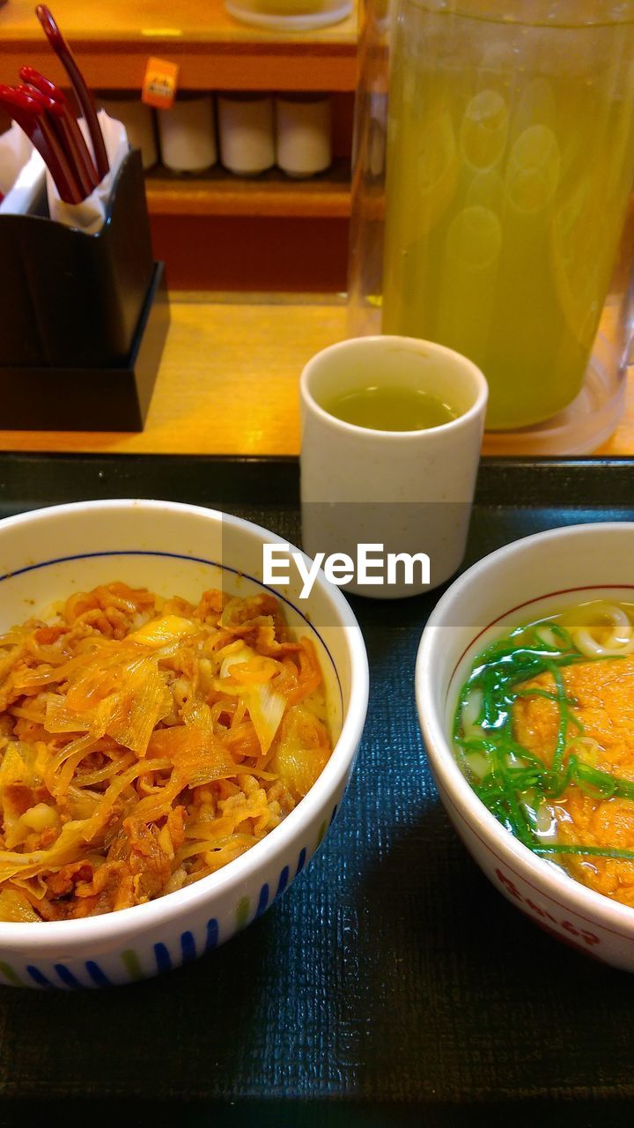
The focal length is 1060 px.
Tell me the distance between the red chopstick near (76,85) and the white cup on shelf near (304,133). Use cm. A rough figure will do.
42
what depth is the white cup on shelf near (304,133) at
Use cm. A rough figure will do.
92
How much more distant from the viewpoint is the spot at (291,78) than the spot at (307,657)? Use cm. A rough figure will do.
45
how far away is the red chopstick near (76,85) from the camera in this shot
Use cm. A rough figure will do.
53
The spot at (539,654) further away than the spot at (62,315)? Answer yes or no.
no
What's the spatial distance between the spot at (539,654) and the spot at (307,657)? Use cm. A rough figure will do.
9
